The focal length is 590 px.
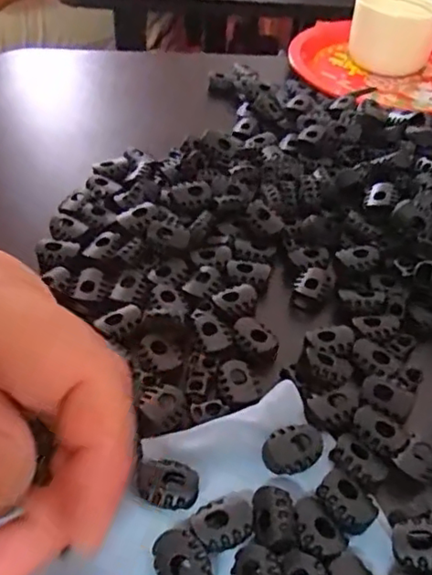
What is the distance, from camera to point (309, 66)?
1.589 feet

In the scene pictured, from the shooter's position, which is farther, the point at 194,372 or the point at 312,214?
the point at 312,214

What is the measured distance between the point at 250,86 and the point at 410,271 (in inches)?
8.02

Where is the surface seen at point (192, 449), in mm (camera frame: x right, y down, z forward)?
(-9, 61, 220)

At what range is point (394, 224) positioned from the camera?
0.982 ft

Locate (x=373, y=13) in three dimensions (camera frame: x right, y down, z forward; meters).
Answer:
(0.118, -0.205, 0.461)

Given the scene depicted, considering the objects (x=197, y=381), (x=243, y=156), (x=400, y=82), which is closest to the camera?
(x=197, y=381)

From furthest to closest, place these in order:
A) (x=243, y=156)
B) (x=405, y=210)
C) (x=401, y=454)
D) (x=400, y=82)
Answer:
(x=400, y=82) → (x=243, y=156) → (x=405, y=210) → (x=401, y=454)

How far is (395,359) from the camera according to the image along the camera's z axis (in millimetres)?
256

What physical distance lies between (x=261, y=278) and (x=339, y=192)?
2.93 inches

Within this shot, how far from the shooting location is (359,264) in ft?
0.96

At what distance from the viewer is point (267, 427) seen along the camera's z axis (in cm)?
22.2

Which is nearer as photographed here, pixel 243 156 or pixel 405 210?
pixel 405 210

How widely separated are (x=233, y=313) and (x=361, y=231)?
0.08m

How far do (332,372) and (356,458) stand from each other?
0.04 meters

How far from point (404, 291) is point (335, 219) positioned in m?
0.06

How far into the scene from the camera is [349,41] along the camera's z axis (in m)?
0.51

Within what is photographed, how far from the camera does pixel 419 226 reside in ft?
0.96

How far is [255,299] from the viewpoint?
276 millimetres

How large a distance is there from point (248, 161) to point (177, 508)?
21.9cm

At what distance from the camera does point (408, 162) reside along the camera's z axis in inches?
13.25

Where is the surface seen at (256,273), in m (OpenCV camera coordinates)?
(0.020, -0.007, 0.291)

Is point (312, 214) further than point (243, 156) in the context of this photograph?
No
